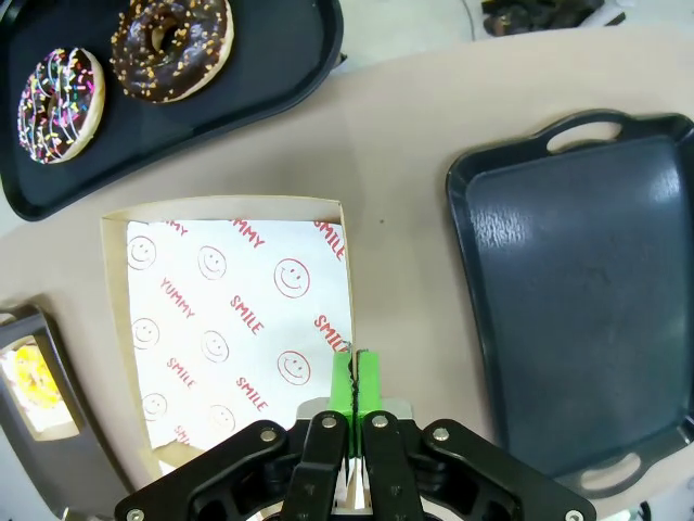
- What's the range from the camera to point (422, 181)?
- 334 mm
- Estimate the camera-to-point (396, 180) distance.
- 336 mm
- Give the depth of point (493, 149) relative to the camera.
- 297 mm
